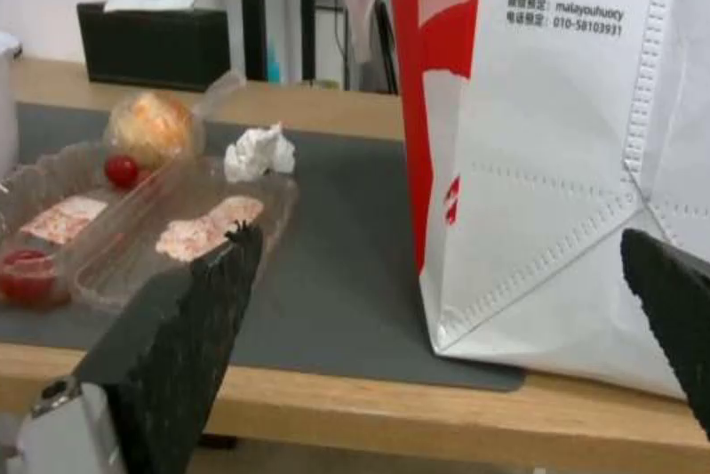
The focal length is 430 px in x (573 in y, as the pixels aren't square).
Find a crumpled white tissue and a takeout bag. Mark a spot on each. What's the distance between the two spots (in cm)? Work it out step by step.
Crumpled white tissue: pixel (260, 153), depth ~ 47.5 cm
Takeout bag: pixel (602, 142), depth ~ 22.9 cm
Gap in the image plane ~ 26.8 cm
Depth gap = 47.5 - 22.9 = 24.6 cm
Total distance = sqrt(gap in the image plane**2 + depth gap**2) = sqrt(26.8**2 + 24.6**2) = 36.4 cm
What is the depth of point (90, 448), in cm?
6.4
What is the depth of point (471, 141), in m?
0.25
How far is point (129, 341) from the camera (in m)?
0.08
